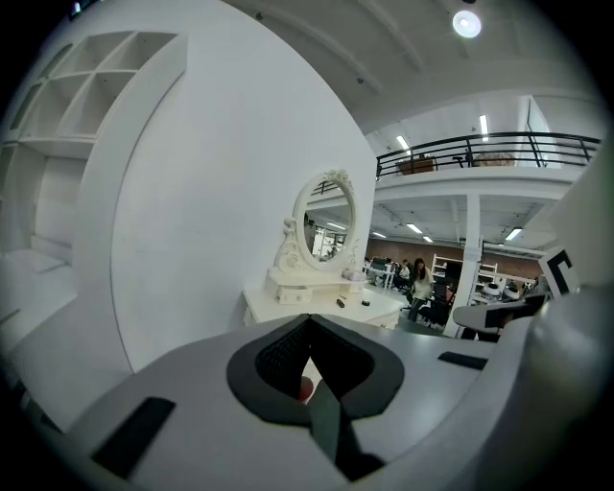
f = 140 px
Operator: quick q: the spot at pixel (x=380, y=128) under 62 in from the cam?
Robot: No.
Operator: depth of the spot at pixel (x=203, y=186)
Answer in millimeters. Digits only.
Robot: 548
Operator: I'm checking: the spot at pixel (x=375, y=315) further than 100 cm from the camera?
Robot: No.
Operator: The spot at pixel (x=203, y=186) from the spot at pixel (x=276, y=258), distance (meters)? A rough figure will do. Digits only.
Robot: 0.51
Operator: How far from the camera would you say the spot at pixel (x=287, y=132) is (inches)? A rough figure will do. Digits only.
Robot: 29
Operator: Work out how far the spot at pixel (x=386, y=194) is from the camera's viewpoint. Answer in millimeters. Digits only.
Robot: 3022
